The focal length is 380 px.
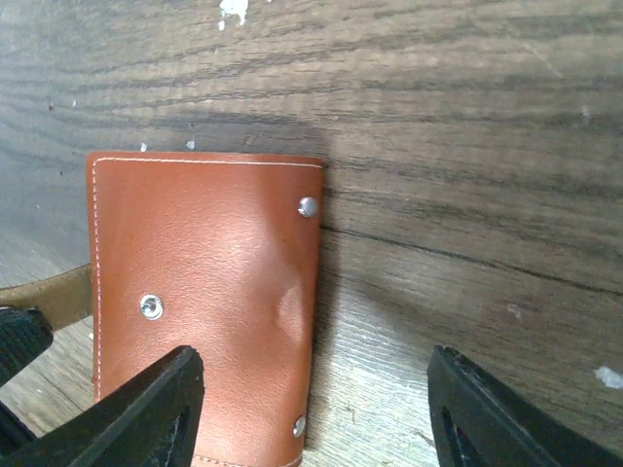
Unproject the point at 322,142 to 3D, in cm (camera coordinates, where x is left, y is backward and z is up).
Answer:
(-0.4, -12.6, 3.0)

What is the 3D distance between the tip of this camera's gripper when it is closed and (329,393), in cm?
4.0

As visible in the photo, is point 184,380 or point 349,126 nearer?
point 184,380

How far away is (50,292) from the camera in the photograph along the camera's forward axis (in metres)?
0.130

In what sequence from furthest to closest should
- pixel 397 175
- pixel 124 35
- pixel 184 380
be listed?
pixel 124 35
pixel 397 175
pixel 184 380

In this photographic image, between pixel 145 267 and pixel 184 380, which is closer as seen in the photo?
pixel 184 380

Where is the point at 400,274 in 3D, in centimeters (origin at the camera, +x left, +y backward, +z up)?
(-2.7, -11.4, -1.2)

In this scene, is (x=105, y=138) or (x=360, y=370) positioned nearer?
(x=360, y=370)

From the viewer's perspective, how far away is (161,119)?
17.0cm

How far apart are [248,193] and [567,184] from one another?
3.28 inches

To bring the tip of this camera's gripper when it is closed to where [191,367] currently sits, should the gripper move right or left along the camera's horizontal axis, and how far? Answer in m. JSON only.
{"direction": "left", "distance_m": 0.030}

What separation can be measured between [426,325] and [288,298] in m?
0.042

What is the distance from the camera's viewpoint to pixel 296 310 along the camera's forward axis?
0.391 feet

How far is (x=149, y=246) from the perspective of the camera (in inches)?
4.90

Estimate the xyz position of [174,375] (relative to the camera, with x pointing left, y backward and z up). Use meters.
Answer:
(0.029, -0.081, -0.030)

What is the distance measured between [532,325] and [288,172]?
0.255 feet

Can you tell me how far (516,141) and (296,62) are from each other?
0.076 m

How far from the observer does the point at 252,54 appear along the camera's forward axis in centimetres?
14.0

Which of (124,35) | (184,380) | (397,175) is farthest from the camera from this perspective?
(124,35)

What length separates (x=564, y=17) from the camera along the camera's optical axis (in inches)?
3.54

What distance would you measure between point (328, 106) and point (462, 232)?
5.9 centimetres

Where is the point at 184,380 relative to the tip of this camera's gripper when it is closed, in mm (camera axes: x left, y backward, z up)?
(31, 8, 0)

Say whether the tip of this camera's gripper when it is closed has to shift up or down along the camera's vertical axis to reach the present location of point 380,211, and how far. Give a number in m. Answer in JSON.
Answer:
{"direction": "up", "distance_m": 0.041}

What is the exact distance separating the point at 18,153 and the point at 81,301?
0.562ft

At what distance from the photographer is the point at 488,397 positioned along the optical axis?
6.9 centimetres

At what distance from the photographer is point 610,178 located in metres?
0.087

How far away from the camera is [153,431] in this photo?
7.3 cm
